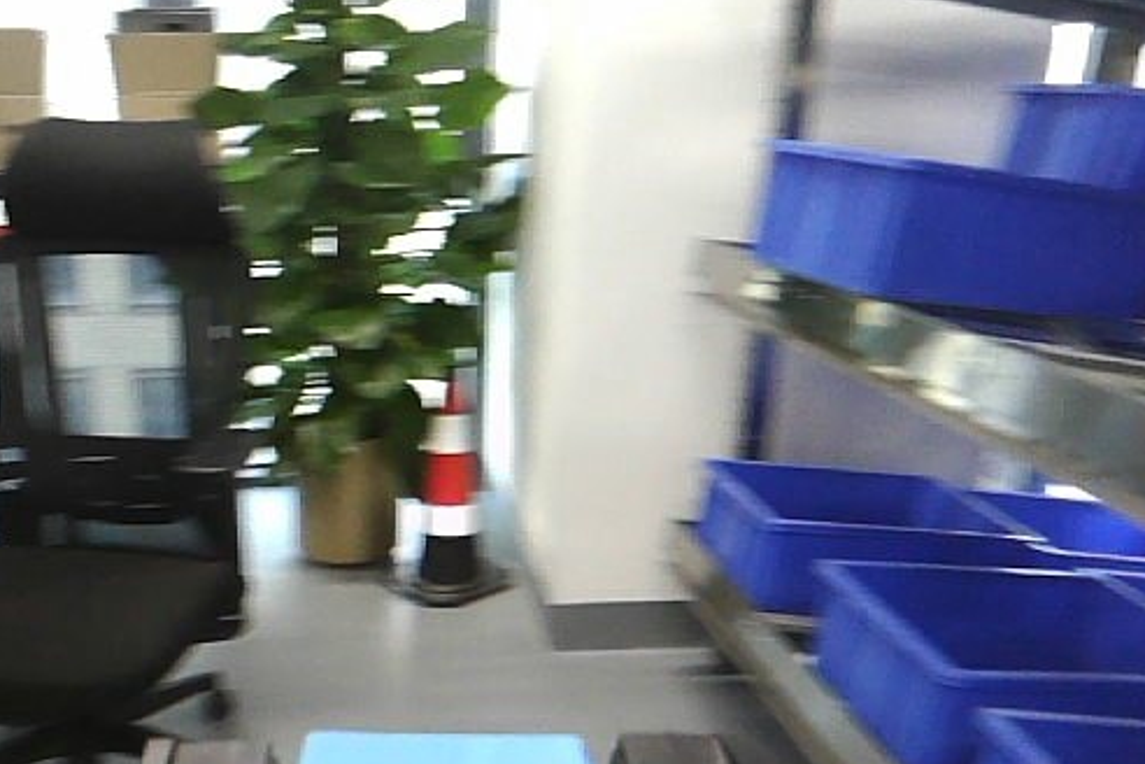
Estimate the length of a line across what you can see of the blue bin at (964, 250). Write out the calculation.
Real size ≈ 16.3 cm
Opposite edges: (957, 304), (977, 168)
Apparent size = √((977 - 957)² + (304 - 168)²) = 137 px
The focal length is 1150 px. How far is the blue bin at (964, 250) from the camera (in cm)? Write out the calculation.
Depth = focal length · real size / apparent size = 1150 · 16.3 / 137 = 136.8 cm
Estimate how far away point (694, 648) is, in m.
2.368
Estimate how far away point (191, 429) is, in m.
1.891
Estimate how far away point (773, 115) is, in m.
1.937
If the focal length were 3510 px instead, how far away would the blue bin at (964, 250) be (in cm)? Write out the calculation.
Depth = focal length · real size / apparent size = 3510 · 16.3 / 137 = 417.6 cm
